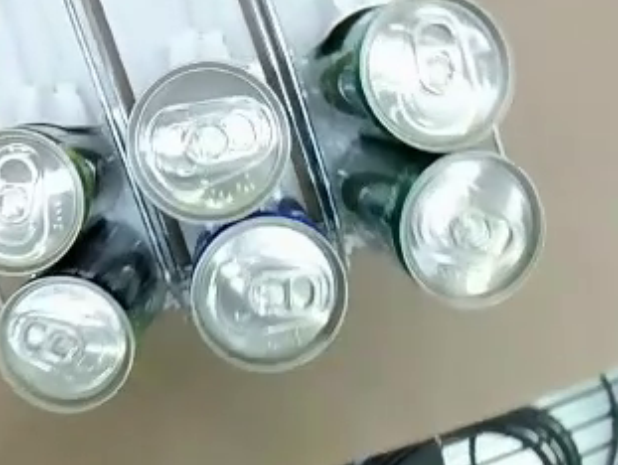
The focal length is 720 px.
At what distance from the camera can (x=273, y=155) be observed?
225 millimetres

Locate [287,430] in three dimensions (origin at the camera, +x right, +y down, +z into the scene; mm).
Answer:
(-11, 111, 395)

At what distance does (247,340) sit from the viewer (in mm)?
233

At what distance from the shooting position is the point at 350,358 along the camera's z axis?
15.42 inches

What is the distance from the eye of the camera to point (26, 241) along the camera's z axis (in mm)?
235

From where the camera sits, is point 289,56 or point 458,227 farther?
point 289,56

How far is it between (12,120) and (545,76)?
28.3 centimetres

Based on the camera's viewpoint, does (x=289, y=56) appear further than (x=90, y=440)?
No

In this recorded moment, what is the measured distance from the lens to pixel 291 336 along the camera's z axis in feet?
0.77

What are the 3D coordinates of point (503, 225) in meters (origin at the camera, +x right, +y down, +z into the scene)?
(0.067, -0.003, 0.240)

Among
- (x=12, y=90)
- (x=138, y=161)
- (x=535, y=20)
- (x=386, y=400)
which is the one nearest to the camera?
(x=138, y=161)

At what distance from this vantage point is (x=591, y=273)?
403 mm

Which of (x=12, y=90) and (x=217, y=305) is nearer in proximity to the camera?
(x=217, y=305)

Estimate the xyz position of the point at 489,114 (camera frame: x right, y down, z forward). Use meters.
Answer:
(0.060, -0.039, 0.233)

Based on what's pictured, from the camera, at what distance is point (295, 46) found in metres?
0.35

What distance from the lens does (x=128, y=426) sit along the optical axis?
383 millimetres

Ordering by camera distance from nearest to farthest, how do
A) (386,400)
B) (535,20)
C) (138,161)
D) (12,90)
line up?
(138,161) → (12,90) → (535,20) → (386,400)

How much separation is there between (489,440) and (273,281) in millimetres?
414

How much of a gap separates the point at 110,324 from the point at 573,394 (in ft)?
1.53

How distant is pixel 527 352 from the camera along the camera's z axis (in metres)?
0.41

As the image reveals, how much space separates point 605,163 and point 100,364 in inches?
11.77

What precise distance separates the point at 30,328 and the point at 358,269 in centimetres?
19.0

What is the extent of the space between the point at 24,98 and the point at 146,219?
0.288 feet
